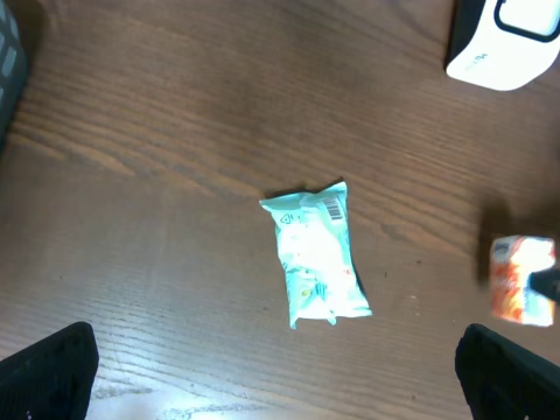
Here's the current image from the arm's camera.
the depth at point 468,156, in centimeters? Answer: 40.5
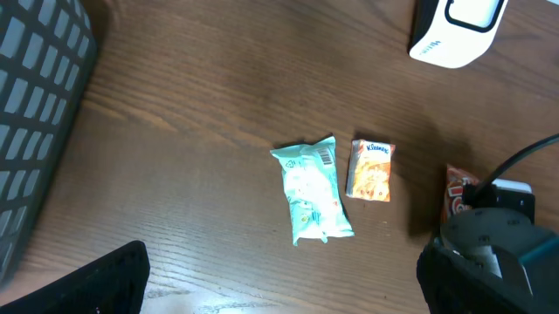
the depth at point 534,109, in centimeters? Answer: 43.7
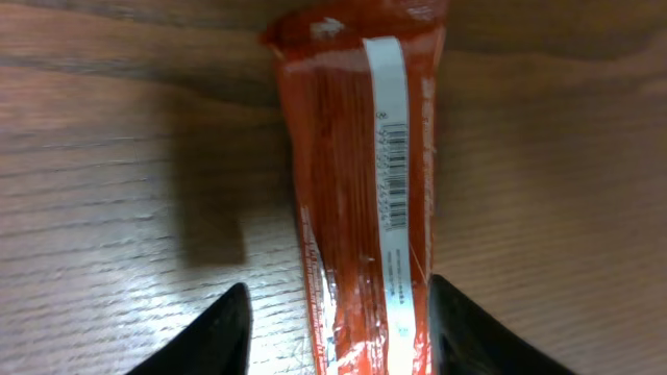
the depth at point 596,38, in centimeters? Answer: 12.8
